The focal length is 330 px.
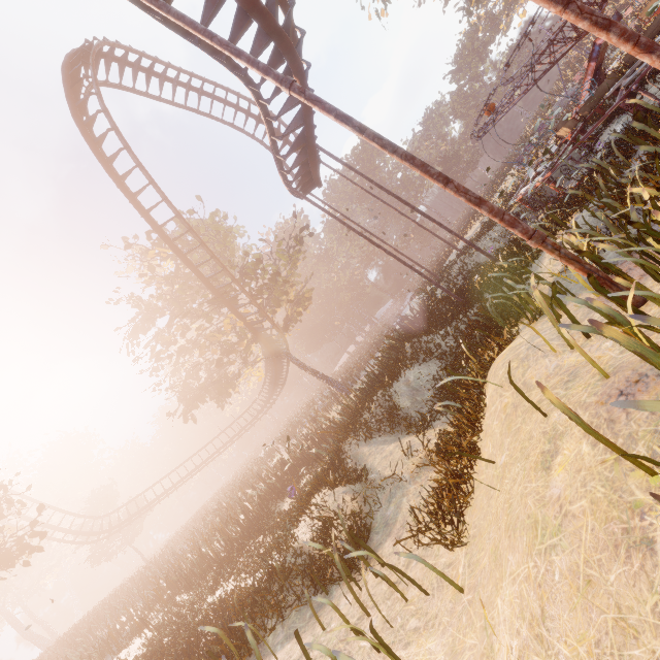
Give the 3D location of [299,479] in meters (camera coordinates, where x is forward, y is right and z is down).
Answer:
(15.98, -1.47, 7.21)

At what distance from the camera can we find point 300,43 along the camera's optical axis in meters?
9.54

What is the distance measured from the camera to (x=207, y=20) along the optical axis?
661cm

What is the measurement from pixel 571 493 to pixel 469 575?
223 centimetres

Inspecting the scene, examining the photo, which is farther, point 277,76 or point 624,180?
point 624,180

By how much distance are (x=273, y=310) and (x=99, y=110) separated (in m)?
14.1

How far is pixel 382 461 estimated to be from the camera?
927 cm

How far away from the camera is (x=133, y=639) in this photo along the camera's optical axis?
1517 centimetres

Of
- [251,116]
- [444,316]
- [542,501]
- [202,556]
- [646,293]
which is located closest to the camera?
[646,293]

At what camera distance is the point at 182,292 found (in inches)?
827

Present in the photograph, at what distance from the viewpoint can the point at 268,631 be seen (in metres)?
6.25

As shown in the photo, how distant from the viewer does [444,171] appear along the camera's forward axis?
52469mm

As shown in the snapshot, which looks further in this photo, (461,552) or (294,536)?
(294,536)

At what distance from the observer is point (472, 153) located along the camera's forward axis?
2040 inches

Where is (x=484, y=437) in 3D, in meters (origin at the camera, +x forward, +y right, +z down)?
(5.79, 2.70, 1.89)

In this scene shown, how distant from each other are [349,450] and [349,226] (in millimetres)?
9277

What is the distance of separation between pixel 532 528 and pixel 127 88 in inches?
1076

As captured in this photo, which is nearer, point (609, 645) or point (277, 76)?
point (609, 645)

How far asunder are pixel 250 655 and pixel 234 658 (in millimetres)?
270

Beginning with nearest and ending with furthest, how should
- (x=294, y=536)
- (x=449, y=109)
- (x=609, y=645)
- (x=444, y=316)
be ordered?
(x=609, y=645), (x=294, y=536), (x=444, y=316), (x=449, y=109)

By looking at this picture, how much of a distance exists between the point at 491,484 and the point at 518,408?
1.16 m

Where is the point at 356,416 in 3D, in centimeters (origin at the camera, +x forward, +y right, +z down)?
(1215, 97, 317)

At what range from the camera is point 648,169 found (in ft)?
21.3
